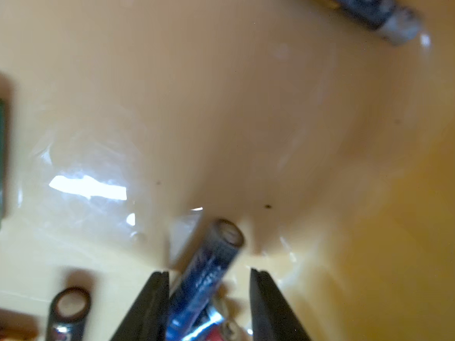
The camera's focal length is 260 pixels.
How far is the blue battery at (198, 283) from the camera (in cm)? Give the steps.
Physical size ≈ 1.3 cm
Edges: (182, 274), (214, 293)
Size in the image = √((214 − 182)² + (293 − 274)²) = 37 px
Distance = focal length × physical size ÷ size in the image = 260 × 1.3 ÷ 37 = 9.1 cm
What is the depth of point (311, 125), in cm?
8.3
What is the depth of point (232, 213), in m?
0.093
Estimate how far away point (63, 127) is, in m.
0.078
